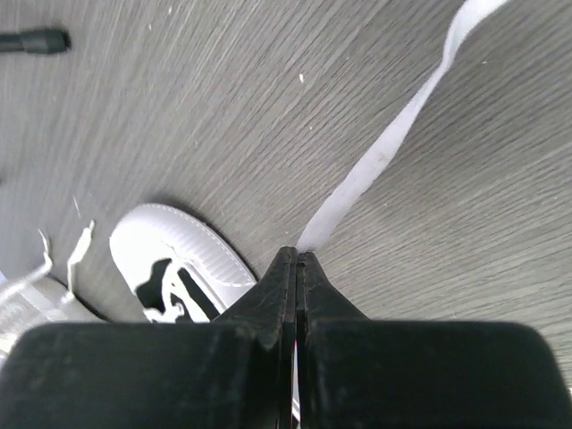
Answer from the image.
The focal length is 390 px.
Pixel (416, 307) sits 202 mm from the camera.
Pixel (67, 219) sits 424 mm from the camera.
Pixel (157, 156) sits 280 mm from the camera.
Pixel (57, 292) sits 509 mm from the camera.
Pixel (346, 276) sits 223 mm from the camera.
Pixel (244, 264) sits 268 mm from the camera.
